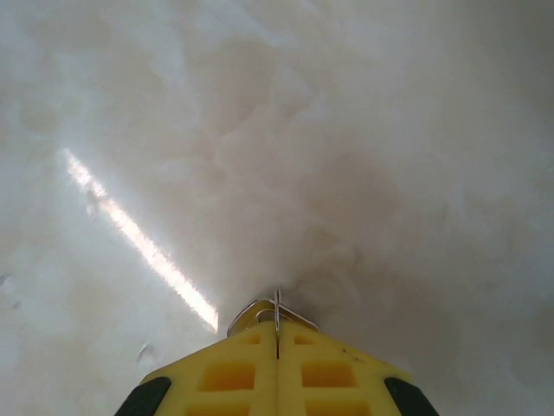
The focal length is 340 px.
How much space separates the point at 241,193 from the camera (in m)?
0.10

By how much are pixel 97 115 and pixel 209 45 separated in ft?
0.12

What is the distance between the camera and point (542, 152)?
0.09 meters

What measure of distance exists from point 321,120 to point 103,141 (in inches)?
2.48

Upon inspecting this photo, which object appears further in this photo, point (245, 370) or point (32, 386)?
point (32, 386)

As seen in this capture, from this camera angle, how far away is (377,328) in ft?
0.33

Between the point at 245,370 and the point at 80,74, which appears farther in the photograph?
the point at 80,74

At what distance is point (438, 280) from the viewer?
3.78 inches

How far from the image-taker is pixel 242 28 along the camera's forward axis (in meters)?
0.09

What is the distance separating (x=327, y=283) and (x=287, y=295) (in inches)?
0.48

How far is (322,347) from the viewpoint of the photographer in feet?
0.25

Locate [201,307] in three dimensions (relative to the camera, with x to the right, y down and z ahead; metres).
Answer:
(-0.023, 0.029, 0.104)

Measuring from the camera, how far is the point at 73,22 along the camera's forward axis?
9.4 centimetres

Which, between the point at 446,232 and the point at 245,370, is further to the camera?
the point at 446,232

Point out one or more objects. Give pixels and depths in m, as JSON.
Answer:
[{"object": "small metal key", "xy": [251, 314], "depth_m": 0.101}]

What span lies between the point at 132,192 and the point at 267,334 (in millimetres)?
57

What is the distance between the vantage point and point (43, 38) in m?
0.10

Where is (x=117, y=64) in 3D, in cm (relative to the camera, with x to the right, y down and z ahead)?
(-4.5, -4.1, 9.4)
